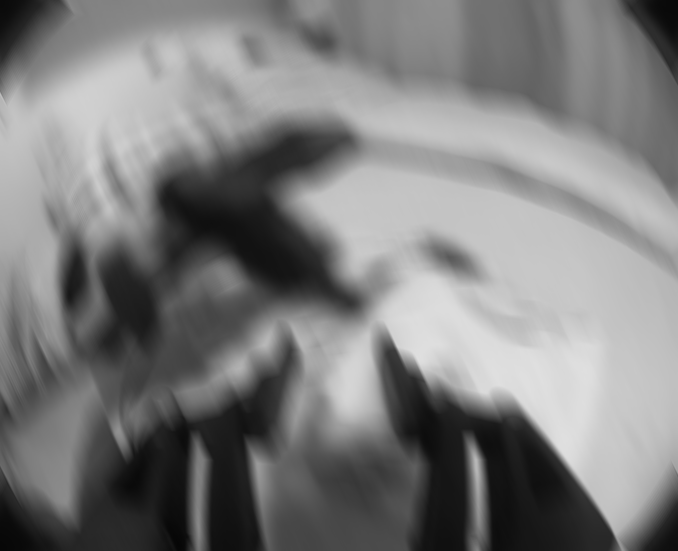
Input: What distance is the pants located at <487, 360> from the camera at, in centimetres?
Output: roughly 17.0 centimeters
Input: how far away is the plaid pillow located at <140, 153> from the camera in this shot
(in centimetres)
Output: roughly 44.3 centimeters
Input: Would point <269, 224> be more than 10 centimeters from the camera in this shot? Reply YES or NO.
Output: YES
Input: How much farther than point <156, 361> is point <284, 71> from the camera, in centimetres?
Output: roughly 50.2 centimeters
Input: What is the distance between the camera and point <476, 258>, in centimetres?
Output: roughly 25.8 centimeters
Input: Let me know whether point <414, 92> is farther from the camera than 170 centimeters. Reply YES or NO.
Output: NO
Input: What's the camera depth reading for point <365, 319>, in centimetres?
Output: roughly 21.6 centimeters
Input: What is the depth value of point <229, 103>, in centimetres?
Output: roughly 66.0 centimeters
